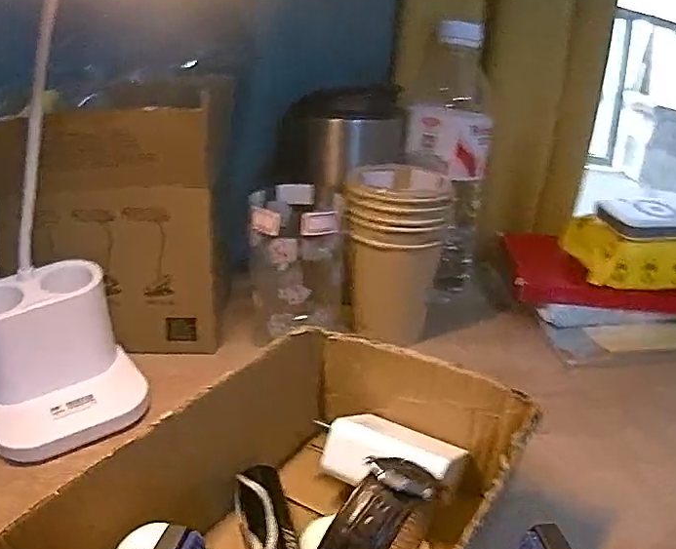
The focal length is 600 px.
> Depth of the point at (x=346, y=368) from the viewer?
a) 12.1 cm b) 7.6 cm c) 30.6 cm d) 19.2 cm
c
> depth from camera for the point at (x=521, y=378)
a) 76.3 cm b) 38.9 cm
b
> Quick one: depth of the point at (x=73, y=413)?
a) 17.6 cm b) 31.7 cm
b
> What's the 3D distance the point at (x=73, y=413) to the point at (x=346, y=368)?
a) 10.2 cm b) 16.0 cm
b
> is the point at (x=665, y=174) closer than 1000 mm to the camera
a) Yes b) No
b
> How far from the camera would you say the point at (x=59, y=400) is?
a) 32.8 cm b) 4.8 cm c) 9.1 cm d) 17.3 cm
a
